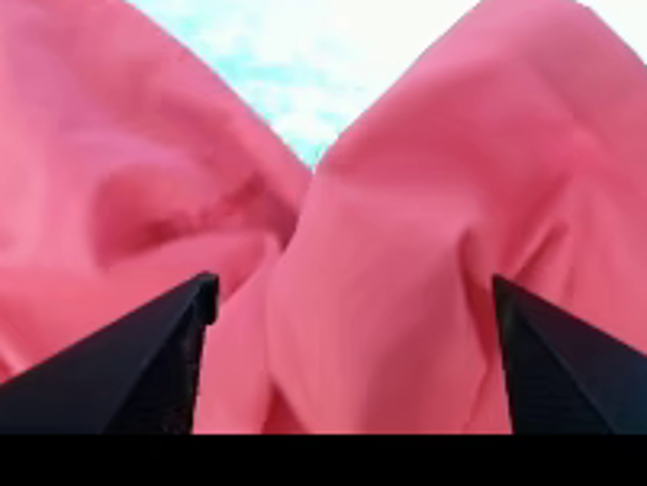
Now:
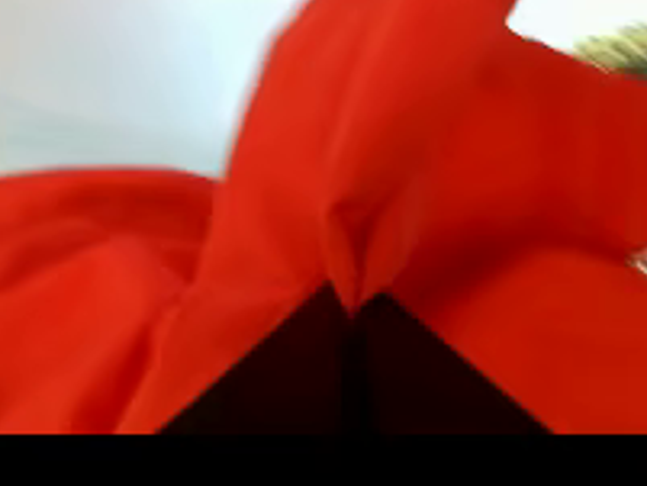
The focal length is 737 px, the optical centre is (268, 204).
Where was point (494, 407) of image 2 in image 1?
on the gripper
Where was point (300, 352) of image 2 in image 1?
on the gripper
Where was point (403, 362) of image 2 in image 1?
on the gripper
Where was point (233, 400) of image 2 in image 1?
on the gripper
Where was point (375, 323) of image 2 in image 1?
on the gripper
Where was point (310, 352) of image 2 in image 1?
on the gripper
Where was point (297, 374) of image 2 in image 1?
on the gripper
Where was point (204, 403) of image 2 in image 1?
on the gripper
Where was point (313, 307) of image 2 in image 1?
on the gripper
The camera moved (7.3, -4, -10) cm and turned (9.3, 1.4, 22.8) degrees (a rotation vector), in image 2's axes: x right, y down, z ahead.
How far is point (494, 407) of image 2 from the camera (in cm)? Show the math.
Match in image 1: it moves with the camera, so can't triangulate
Estimated depth: about 10.6 cm
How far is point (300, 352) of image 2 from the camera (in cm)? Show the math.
Match in image 1: it moves with the camera, so can't triangulate
Estimated depth: about 12.3 cm
